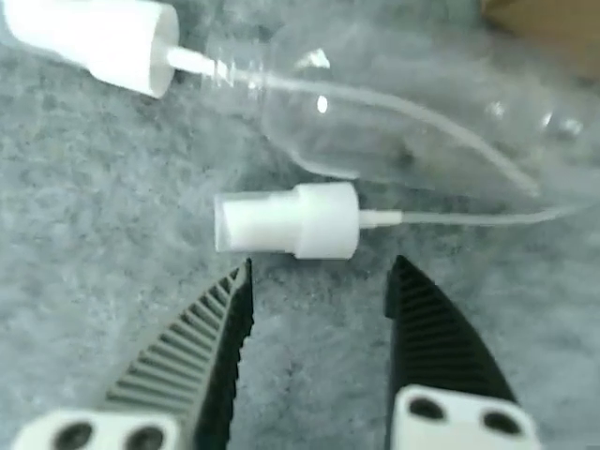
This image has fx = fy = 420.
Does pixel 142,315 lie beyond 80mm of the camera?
yes
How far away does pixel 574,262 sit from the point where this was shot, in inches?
about 5.7in
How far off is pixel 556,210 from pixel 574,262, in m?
about 0.021m
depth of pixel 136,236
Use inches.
about 5.3in
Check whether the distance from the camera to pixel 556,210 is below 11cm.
no
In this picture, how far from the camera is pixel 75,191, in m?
about 0.129m
